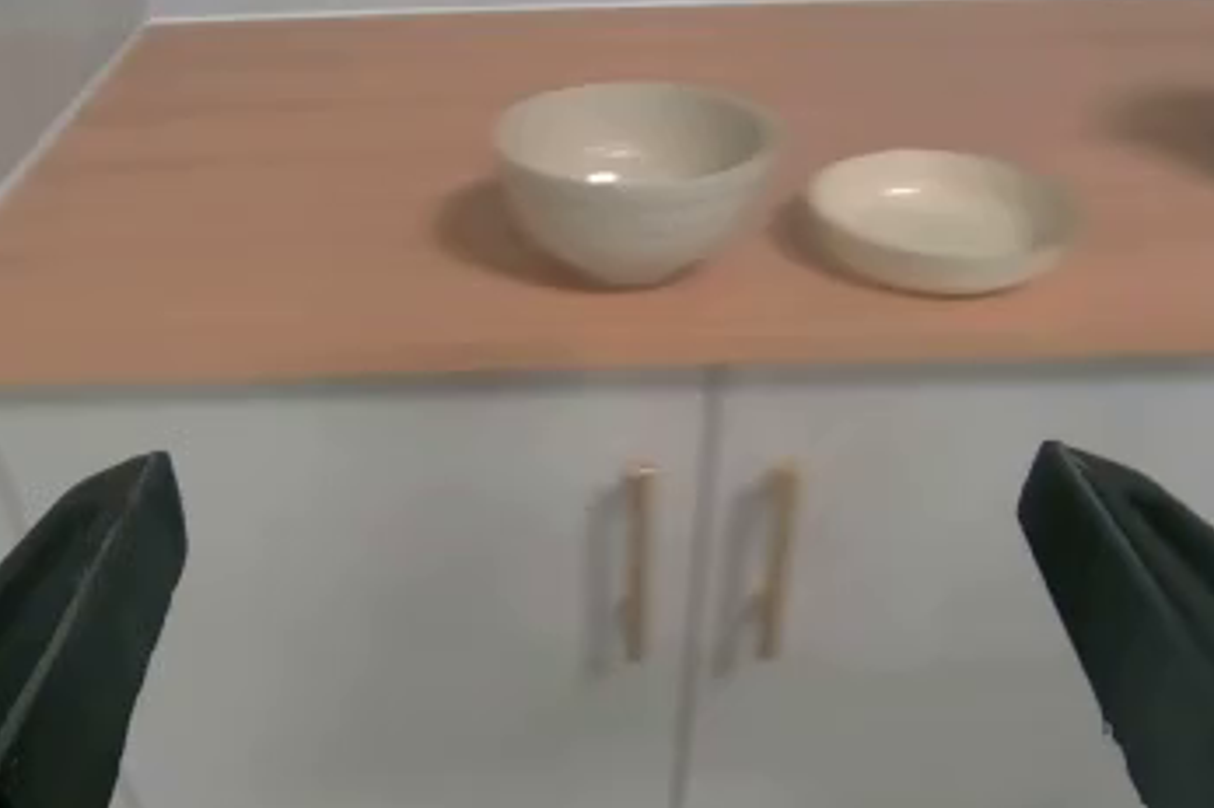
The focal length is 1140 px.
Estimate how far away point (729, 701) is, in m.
0.743
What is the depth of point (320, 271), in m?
0.608
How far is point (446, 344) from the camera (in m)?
0.554
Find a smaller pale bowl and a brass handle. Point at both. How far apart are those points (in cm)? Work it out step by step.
Smaller pale bowl: at (603, 155), depth ~ 64.5 cm
Brass handle: at (774, 599), depth ~ 66.8 cm
Difference across the image ~ 27.5 cm
Depth difference = 66.8 - 64.5 = 2.3 cm
Distance = sqrt(difference across the image**2 + depth difference**2) = sqrt(27.5**2 + 2.3**2) = 27.6 cm
